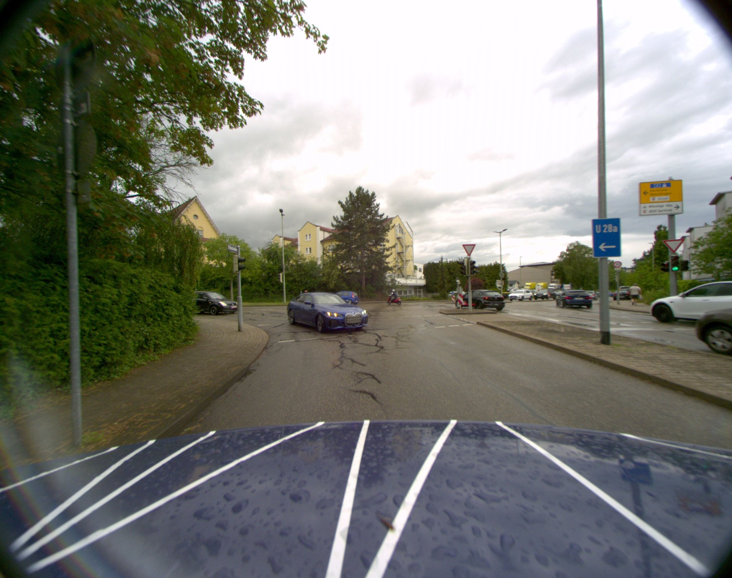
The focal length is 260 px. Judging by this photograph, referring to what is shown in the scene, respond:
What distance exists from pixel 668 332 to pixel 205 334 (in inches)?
619

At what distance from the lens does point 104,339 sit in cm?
422

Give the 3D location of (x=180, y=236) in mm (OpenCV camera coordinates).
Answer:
(-4734, -1400, 6525)

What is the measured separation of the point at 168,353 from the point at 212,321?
23.9ft

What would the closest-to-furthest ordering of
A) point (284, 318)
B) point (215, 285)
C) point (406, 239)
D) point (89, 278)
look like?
point (89, 278) < point (284, 318) < point (215, 285) < point (406, 239)

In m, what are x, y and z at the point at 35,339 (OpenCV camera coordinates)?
(-4.23, 0.61, 3.27)

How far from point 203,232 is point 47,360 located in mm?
52585

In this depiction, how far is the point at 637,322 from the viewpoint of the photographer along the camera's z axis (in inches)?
434

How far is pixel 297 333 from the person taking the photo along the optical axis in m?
10.1

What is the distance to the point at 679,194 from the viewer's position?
1340 cm

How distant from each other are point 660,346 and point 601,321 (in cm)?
535

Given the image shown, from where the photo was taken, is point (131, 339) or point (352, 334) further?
point (352, 334)

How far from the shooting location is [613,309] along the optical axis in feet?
60.3

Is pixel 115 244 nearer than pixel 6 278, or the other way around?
pixel 6 278

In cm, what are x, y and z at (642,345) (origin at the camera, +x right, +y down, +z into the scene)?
(734, 142, 686)

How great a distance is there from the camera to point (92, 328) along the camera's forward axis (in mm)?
4052

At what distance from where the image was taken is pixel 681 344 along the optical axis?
22.2ft

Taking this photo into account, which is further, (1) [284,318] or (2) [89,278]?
(1) [284,318]

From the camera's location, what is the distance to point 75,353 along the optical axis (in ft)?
12.4

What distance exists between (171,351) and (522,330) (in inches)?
413

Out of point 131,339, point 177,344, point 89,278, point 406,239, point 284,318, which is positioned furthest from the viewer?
point 406,239

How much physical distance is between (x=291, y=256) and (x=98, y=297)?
3265 cm

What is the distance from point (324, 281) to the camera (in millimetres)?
34612
